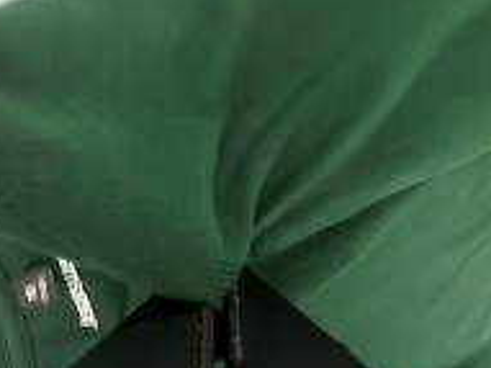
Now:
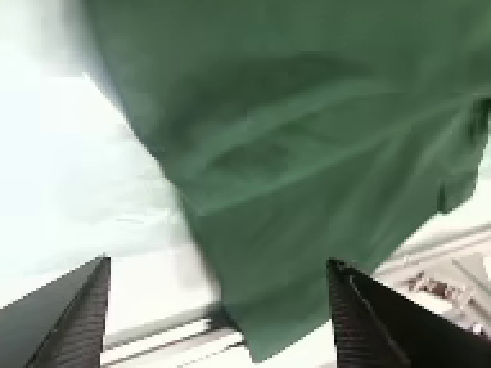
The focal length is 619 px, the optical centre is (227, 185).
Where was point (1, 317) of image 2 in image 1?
on the gripper
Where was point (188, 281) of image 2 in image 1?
out of view
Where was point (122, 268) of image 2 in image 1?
out of view
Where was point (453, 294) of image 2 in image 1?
out of view
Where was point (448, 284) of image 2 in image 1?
out of view
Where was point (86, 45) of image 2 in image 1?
out of view
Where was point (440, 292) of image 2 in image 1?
out of view
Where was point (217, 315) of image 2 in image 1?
out of view
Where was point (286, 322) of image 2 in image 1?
out of view
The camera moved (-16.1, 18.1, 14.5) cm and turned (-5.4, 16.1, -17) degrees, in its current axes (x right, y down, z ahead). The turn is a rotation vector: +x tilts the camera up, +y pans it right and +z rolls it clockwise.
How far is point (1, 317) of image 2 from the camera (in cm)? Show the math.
Match in image 1: it moves with the camera, so can't triangulate
Depth by eye ≈ 8.8 cm
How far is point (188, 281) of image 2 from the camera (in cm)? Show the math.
Match in image 1: out of view, so can't triangulate
Depth by eye ≈ 27.6 cm
